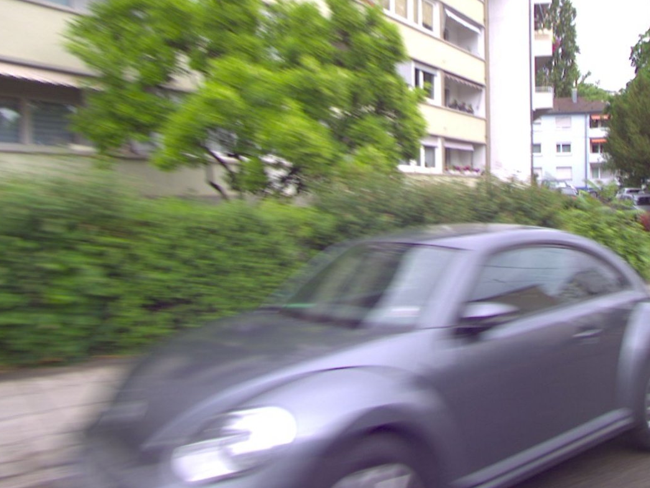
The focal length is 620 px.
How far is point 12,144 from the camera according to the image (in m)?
12.0

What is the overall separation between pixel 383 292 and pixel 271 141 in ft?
16.3

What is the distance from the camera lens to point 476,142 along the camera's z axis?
97.3ft

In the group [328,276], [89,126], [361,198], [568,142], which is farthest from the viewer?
[568,142]

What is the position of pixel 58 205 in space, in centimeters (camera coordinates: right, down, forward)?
(-239, -35, 589)

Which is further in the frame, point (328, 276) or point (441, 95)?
point (441, 95)

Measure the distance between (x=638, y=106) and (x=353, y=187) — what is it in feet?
78.0

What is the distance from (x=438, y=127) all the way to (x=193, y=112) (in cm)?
1761

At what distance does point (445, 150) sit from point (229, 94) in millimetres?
18724

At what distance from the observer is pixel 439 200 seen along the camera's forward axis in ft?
27.9

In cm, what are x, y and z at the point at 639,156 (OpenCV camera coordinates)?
(1436, -385, 2674)

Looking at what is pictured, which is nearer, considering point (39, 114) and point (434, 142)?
point (39, 114)

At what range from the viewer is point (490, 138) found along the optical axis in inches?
1243

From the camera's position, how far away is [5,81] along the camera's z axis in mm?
13461

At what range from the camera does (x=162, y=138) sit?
9401 mm

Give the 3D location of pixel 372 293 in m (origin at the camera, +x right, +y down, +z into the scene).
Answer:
(0.35, 0.34, 4.37)

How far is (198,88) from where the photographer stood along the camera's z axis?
8658mm

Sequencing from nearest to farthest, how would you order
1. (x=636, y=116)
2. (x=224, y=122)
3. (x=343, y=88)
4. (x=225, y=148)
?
(x=224, y=122), (x=225, y=148), (x=343, y=88), (x=636, y=116)

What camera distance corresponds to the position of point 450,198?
352 inches

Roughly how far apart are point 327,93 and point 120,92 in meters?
3.80

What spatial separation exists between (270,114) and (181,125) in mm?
1280

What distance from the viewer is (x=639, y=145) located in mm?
26657

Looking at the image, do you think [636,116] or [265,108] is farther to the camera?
[636,116]
